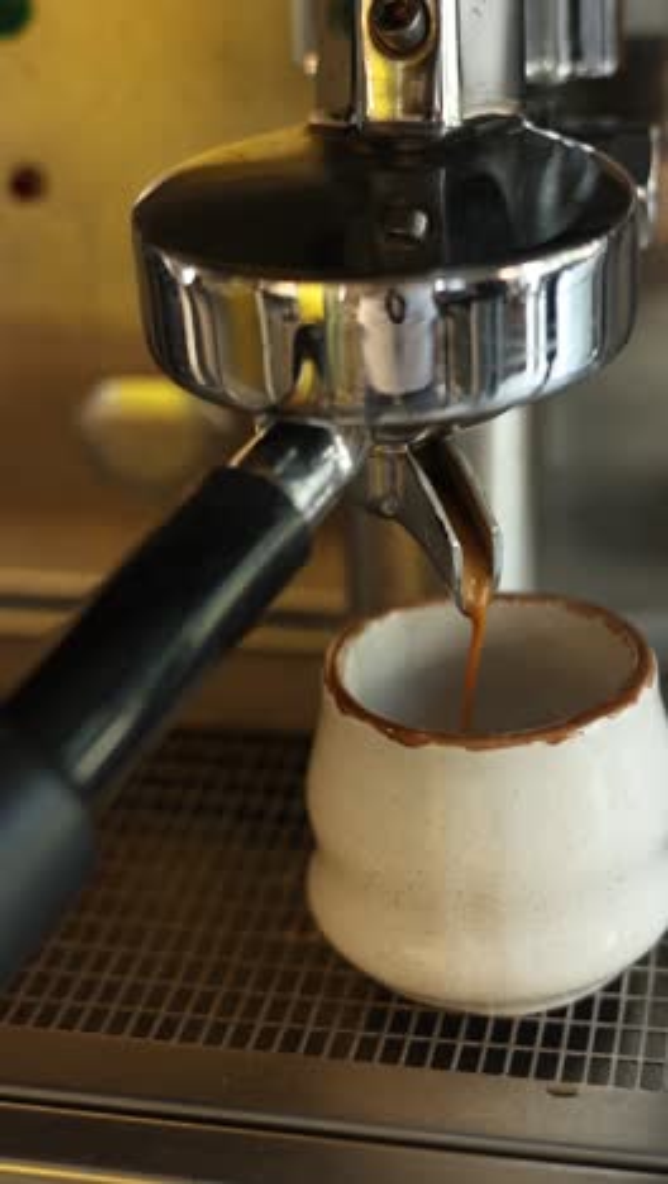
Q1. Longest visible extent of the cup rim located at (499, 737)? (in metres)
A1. 0.062 m

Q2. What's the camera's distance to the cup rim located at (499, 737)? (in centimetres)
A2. 53.1 cm

